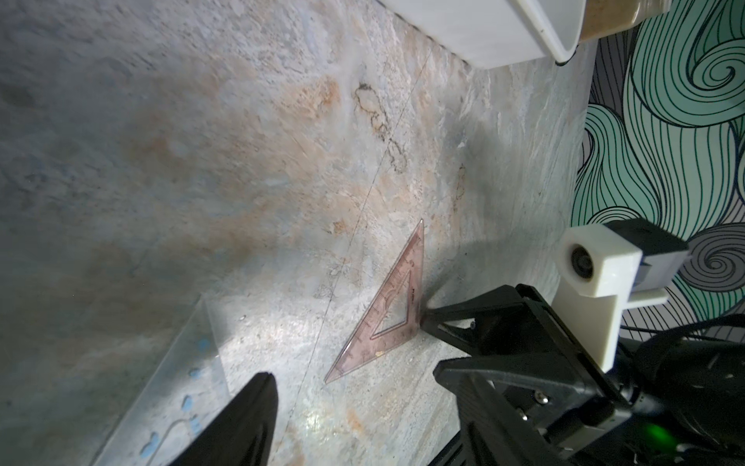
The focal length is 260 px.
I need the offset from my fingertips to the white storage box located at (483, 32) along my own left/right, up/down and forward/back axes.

6.7 cm right, 11.9 cm up, 12.2 cm forward

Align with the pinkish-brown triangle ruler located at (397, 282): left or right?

right

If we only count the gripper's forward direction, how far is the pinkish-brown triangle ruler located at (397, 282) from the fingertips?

around 8.9 cm

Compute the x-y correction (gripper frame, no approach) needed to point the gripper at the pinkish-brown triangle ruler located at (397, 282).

2.1 cm right, 2.2 cm down

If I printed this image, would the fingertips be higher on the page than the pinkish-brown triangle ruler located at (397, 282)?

no

